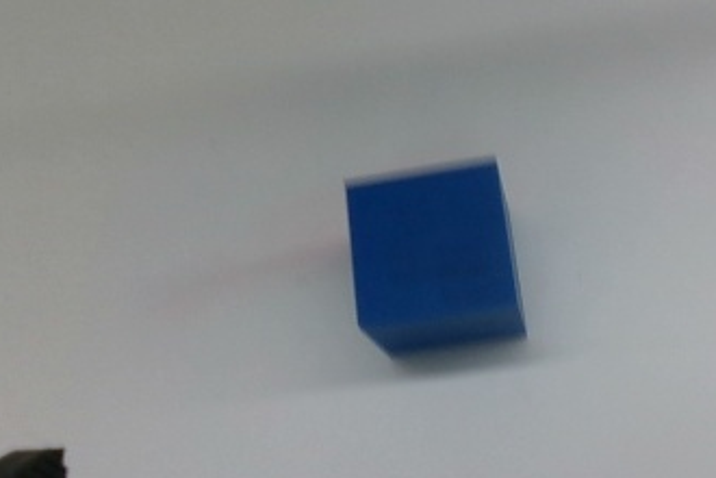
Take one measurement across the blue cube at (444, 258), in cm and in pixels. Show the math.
Actual size ≈ 5.1 cm
Edges: (353, 273), (512, 247)
Apparent size = √((512 - 353)² + (273 - 247)²) = 161 px
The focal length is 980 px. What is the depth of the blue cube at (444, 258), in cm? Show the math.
Distance = focal length × actual size / apparent size = 980 × 5.1 / 161 = 31.0 cm
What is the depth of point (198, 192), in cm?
38.6
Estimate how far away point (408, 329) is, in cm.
31.5
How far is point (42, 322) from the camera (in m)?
0.380
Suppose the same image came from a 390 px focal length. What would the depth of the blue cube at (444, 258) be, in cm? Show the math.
Distance = focal length × actual size / apparent size = 390 × 5.1 / 161 = 12.4 cm
